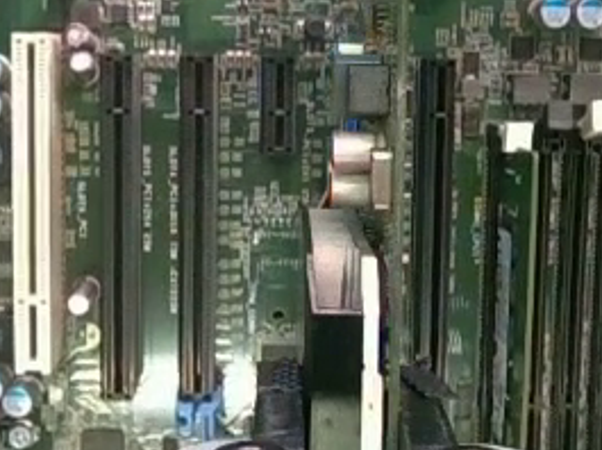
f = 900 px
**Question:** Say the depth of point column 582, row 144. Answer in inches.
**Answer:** 9.1 inches

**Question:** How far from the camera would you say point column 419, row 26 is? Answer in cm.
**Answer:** 23.1 centimeters

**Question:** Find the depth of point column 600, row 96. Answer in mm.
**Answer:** 234 millimeters

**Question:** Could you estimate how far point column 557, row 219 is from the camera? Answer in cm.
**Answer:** 24.1 centimeters

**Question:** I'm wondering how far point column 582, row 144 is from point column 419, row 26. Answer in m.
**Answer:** 0.053 meters

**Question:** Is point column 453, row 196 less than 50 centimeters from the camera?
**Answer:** Yes

